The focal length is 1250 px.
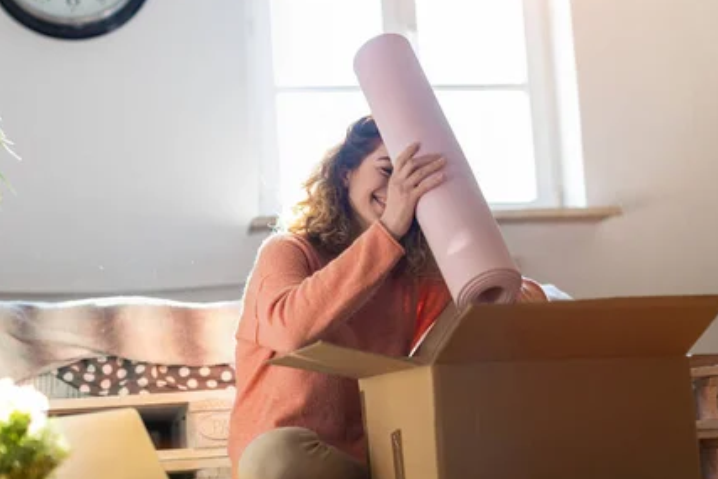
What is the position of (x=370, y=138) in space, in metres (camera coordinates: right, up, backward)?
(0.02, 0.17, -2.06)

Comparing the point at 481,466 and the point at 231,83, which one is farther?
the point at 231,83

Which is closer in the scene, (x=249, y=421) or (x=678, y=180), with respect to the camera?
(x=249, y=421)

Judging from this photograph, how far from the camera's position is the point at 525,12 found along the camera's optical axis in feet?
12.2

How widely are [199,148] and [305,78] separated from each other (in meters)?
0.41

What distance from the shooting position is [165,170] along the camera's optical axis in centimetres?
335

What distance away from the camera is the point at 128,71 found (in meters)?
3.37

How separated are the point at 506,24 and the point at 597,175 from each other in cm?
55

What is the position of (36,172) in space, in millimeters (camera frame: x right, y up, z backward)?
(-841, 175, -3281)

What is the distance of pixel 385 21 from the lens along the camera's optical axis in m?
3.63

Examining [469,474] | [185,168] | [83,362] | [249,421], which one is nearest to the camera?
[469,474]

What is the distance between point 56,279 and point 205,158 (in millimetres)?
507

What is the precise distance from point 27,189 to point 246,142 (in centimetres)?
59

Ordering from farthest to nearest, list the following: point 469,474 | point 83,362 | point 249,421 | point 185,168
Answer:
point 185,168, point 83,362, point 249,421, point 469,474

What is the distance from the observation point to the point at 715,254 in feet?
11.7

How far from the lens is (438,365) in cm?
153

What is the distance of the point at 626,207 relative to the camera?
354 cm

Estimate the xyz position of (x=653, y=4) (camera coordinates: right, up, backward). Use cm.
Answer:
(86, 69, -363)

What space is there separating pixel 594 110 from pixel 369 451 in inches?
79.8

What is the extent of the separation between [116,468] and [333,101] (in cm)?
212

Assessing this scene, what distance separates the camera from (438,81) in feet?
12.0

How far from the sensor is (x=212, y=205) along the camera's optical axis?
336 cm

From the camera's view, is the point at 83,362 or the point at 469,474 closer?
the point at 469,474
